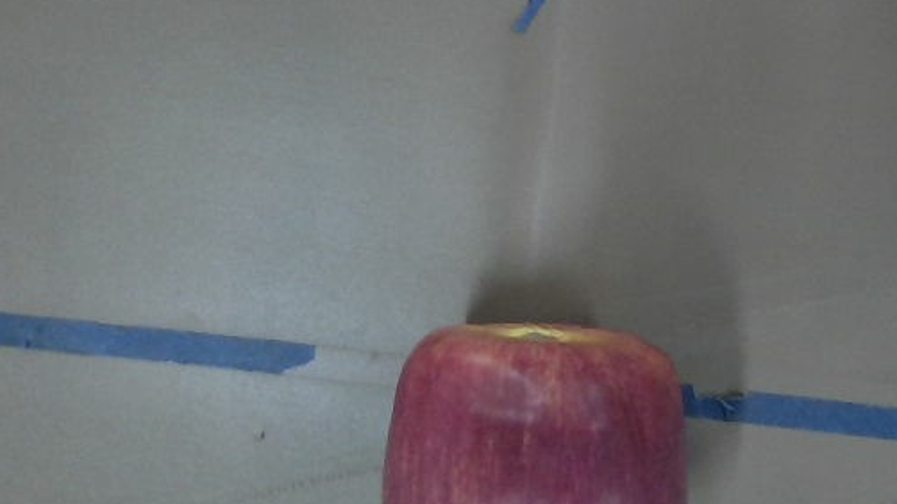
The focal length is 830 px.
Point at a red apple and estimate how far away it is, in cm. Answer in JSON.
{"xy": [536, 458], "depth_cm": 17.6}
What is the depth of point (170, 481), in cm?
24.8
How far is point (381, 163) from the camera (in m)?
0.234
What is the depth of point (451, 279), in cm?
23.8
